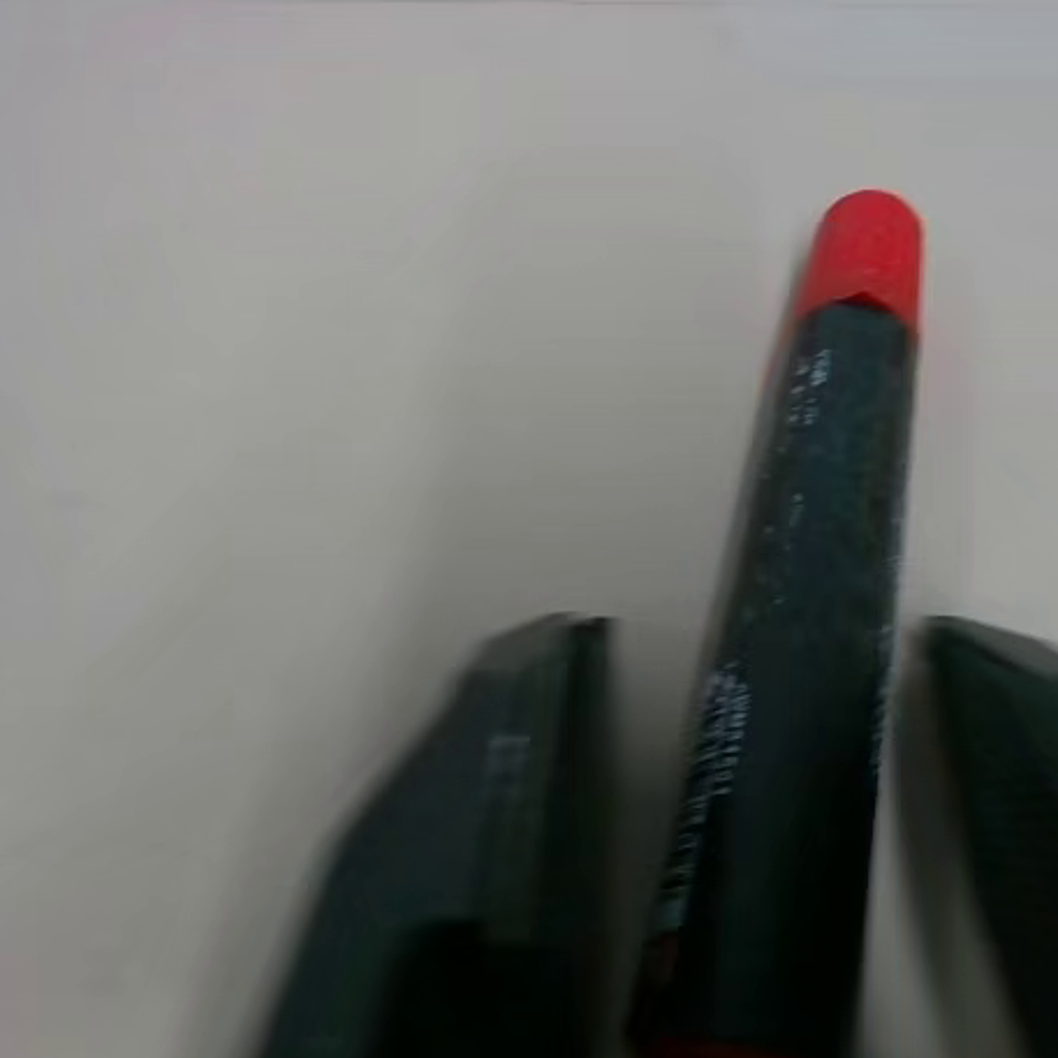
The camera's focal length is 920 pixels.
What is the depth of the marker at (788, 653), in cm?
8.9
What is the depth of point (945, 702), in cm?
8.4
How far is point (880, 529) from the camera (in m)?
0.10
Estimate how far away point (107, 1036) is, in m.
0.08
